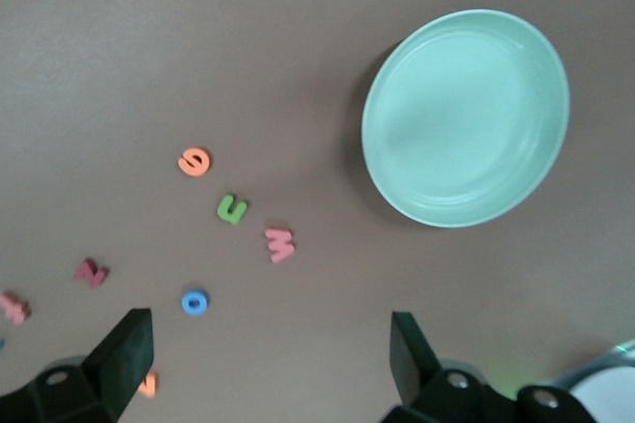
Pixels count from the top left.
Point to a green plate.
(466, 117)
